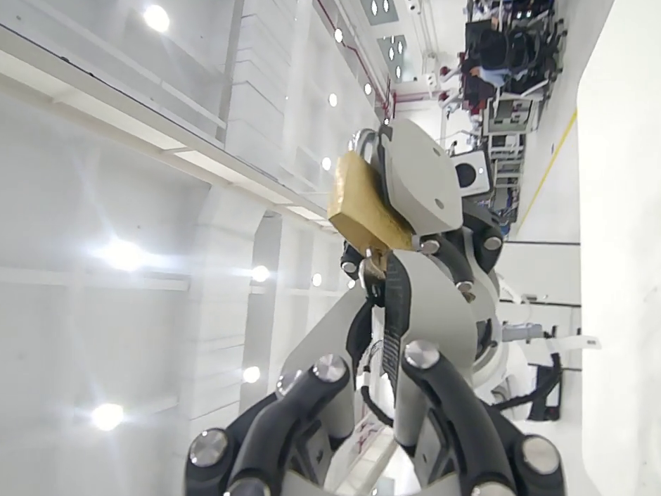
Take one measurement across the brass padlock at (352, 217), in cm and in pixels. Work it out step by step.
Real size ~ 2.8 cm
Edge pixels: (336, 228), (382, 198)
Size in the image = sqrt((382 - 336)**2 + (228 - 198)**2) = 55 px
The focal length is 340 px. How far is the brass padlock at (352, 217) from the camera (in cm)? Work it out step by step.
Distance = focal length * real size / size in the image = 340 * 2.8 / 55 = 17.3 cm
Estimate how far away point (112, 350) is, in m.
3.086
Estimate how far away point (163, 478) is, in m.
3.701
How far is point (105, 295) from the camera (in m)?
3.001
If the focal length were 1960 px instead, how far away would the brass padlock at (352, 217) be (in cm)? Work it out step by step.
Distance = focal length * real size / size in the image = 1960 * 2.8 / 55 = 99.8 cm
